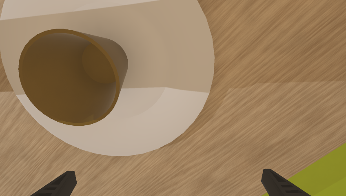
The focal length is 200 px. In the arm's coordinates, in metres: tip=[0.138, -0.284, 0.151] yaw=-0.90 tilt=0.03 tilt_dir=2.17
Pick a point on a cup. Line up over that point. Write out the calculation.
Cup: at (72, 75)
Going straight down, the gripper lands at: (173, 89)
Gap right in the image: about -0.115 m
Gap up in the image: about 0.024 m
Image right, in the arm's axes = (cos(yaw), sin(yaw)) = (cos(-0.90), sin(-0.90)) = (0.622, -0.783)
Image up, in the arm's axes = (-sin(yaw), cos(yaw)) = (0.783, 0.622)
Move = gap right * image right + gap up * image up = -0.115 * (0.622, -0.783) + 0.024 * (0.783, 0.622) = (-0.053, 0.105) m
Goal = tip + move = (0.138, -0.284) + (-0.053, 0.105) = (0.085, -0.179) m
Distance to move = sqrt((-0.053)^2 + 0.105^2) = 0.118 m
Lined up already (within 0.02 m)? 0.118 >= 0.02, so no
